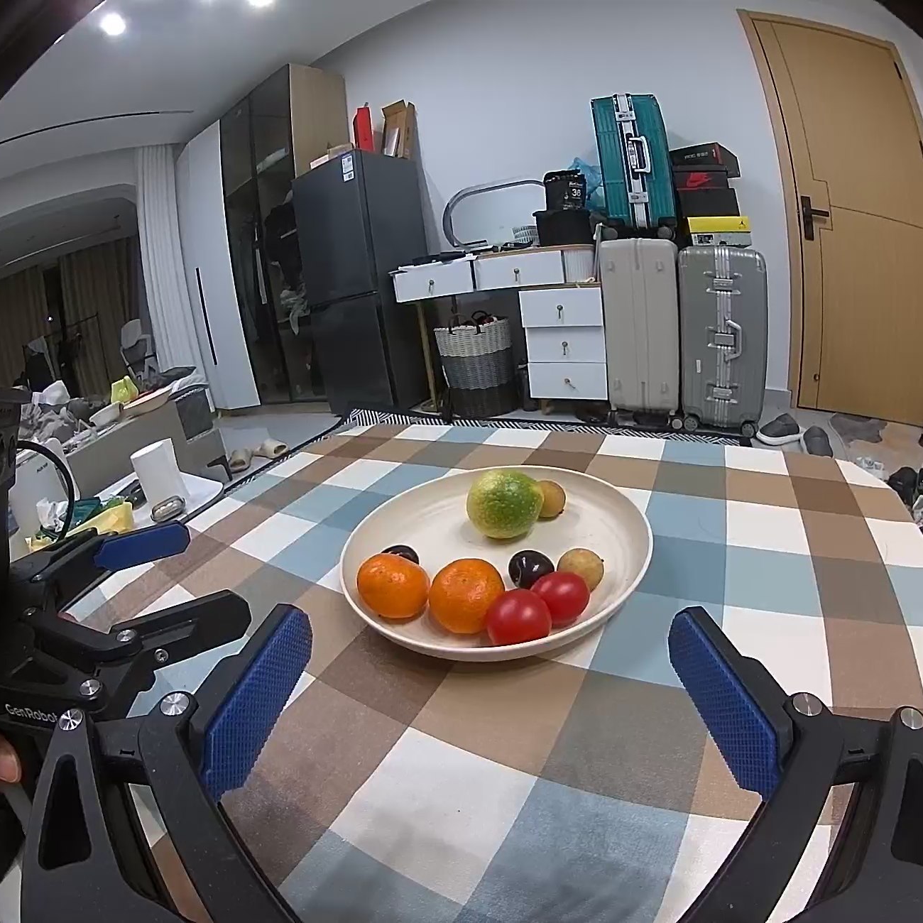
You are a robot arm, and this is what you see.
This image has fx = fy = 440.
Q: check: width of the tomato located at 519,616 < 5.9 cm?
A: Yes
Q: Quick check: how far is the small tan fruit located at 582,562 from the tomato located at 519,616?
A: It's about 5.9 cm.
Q: Which one is more in the foreground, the small tan fruit located at 582,562 or the tomato located at 519,616?
A: Looks like the tomato.
